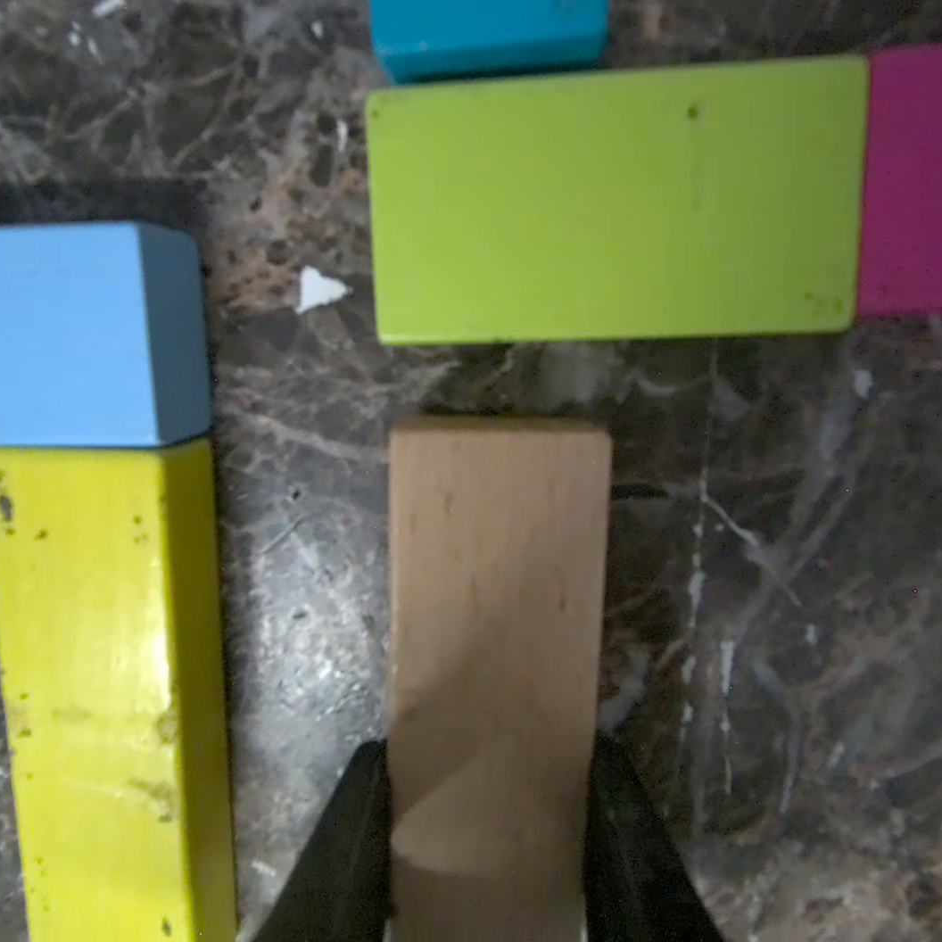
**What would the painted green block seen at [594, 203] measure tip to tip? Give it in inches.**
Maybe 2.4 in.

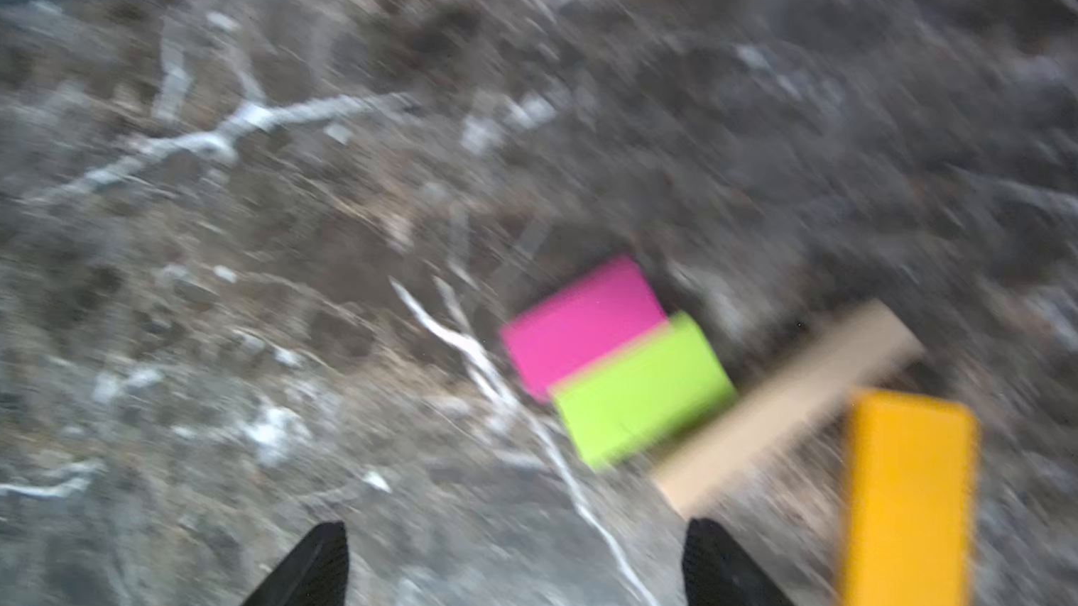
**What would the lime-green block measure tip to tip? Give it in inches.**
Maybe 2.4 in.

